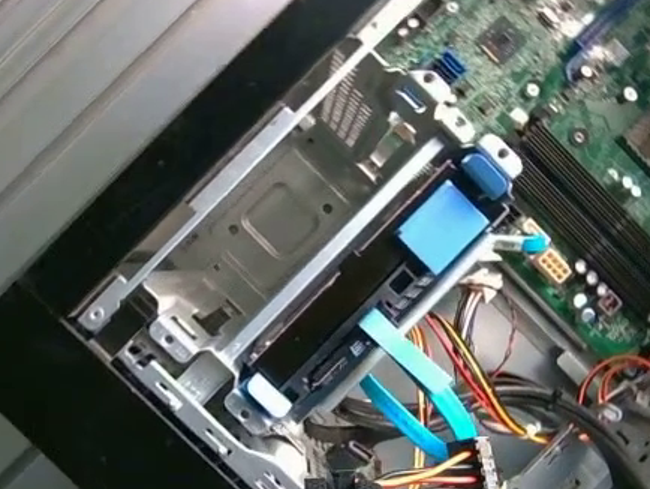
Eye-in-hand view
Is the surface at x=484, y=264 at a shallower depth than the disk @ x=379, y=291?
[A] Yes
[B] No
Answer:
[B] No
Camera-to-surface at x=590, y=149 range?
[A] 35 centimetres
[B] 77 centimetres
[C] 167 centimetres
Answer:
[A] 35 centimetres
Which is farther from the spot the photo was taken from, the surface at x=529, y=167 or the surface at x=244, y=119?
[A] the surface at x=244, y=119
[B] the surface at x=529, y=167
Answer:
[B] the surface at x=529, y=167
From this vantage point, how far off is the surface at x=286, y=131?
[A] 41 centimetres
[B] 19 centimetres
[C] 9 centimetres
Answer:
[B] 19 centimetres
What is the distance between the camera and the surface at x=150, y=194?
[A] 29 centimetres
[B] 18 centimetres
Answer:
[B] 18 centimetres
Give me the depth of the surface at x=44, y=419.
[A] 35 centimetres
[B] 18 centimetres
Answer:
[B] 18 centimetres
